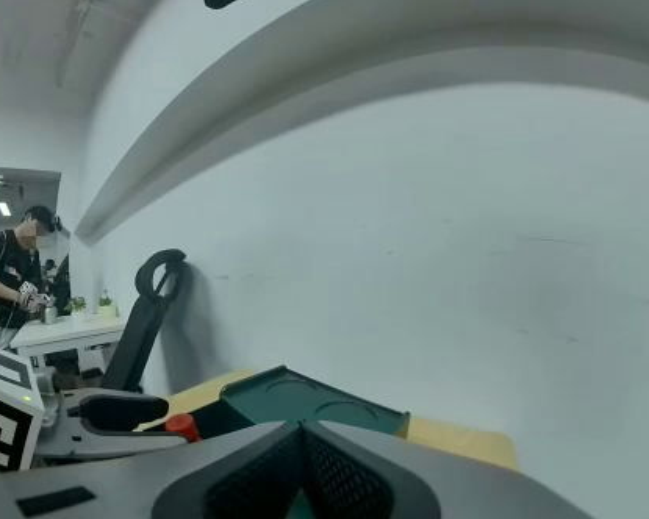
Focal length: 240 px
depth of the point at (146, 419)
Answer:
Roughly 6.4 inches.
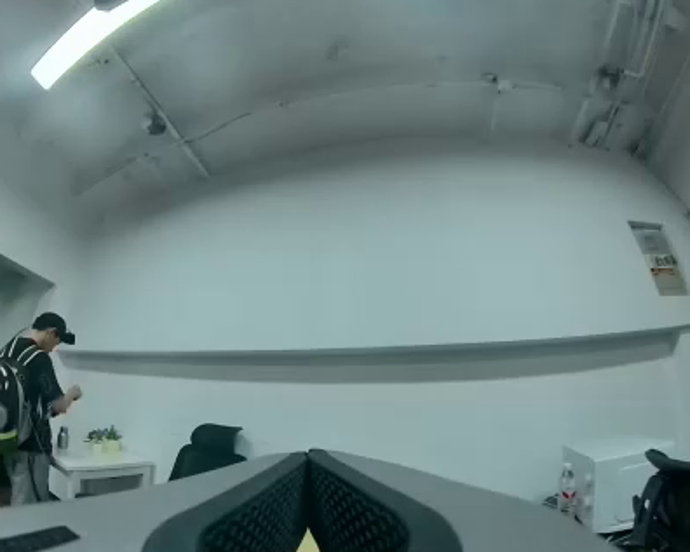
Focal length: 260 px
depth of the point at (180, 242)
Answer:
Roughly 73.4 inches.
